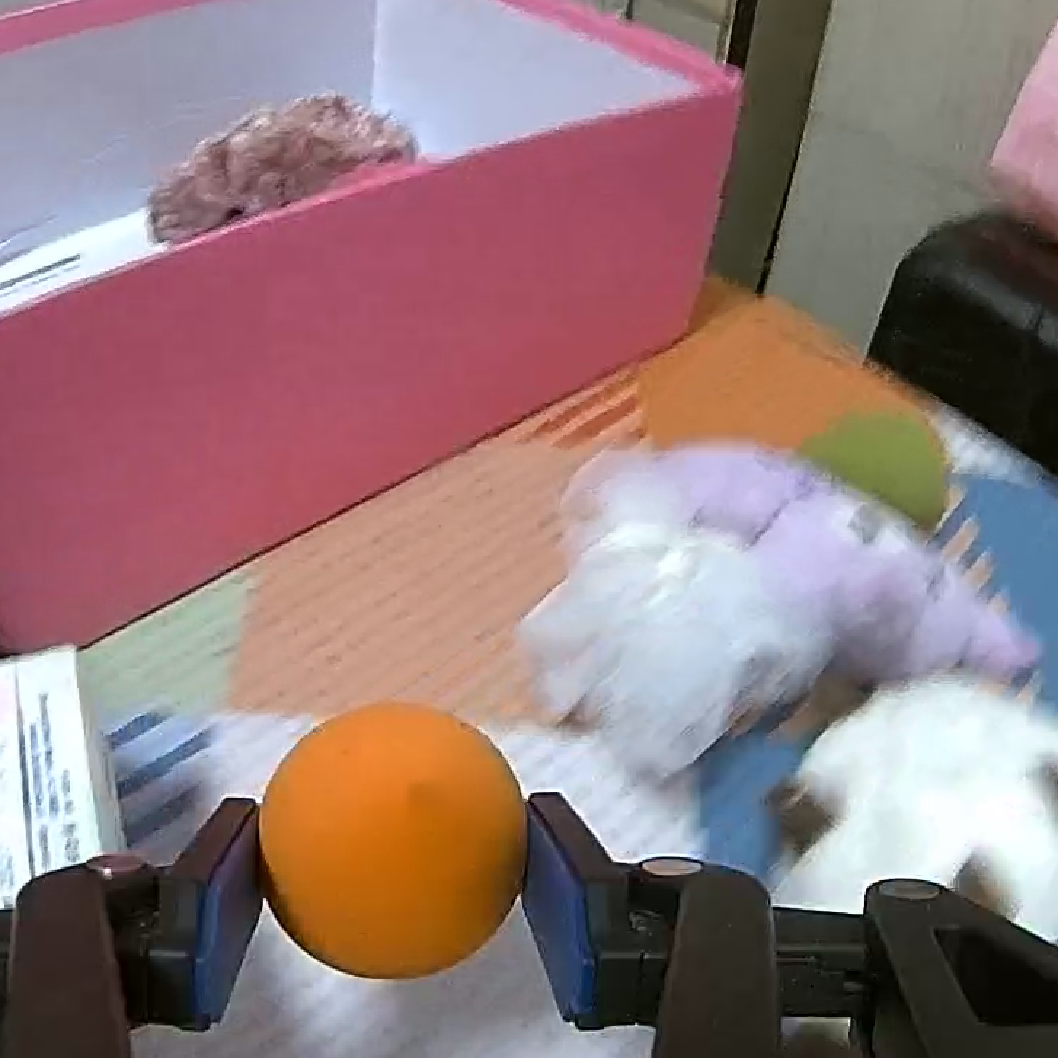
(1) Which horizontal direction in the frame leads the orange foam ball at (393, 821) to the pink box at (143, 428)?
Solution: left
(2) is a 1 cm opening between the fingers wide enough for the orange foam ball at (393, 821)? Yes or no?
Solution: no
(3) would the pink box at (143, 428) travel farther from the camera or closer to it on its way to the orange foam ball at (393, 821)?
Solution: closer
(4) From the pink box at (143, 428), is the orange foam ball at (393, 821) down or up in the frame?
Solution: down
